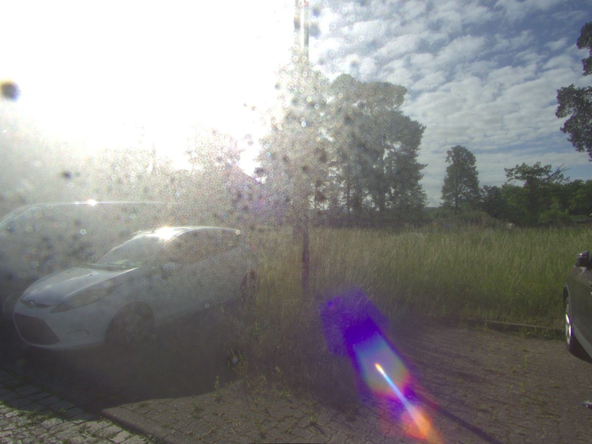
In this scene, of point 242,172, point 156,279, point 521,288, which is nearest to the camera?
point 156,279

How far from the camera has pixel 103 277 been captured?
14.7ft

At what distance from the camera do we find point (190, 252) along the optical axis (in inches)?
239

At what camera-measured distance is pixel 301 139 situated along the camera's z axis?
16.8ft

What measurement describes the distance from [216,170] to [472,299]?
62.9 m

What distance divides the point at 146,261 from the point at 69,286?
0.91 meters

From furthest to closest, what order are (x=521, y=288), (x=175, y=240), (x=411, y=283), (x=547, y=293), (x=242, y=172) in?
(x=242, y=172) → (x=411, y=283) → (x=521, y=288) → (x=547, y=293) → (x=175, y=240)

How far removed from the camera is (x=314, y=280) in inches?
192

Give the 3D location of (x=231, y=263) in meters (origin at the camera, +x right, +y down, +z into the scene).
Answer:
(-1.10, 0.67, 6.12)

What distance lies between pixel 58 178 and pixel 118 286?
39188 millimetres

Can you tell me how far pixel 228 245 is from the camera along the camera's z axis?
21.9ft

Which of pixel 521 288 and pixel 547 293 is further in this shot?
pixel 521 288

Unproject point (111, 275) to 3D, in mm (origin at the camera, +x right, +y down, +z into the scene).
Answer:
(-2283, 629, 4437)

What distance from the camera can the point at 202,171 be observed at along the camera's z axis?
225 ft

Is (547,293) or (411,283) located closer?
(547,293)

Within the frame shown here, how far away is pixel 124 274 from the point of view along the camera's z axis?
4503mm

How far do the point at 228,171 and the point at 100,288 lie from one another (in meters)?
58.3

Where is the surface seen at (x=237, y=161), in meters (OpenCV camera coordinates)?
(-10.19, -10.09, 62.87)

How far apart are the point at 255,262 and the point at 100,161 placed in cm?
6731

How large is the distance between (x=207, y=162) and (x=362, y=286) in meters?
64.1

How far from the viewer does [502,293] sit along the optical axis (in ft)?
19.9

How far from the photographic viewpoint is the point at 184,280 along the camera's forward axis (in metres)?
5.16

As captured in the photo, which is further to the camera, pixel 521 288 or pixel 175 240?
pixel 521 288
